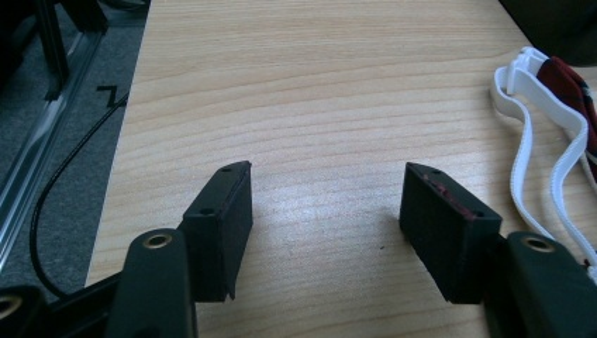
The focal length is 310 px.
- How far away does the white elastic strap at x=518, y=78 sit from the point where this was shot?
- 13.2cm
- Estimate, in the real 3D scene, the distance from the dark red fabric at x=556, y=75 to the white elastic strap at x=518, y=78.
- 1.4cm
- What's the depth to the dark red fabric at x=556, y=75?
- 12.7cm
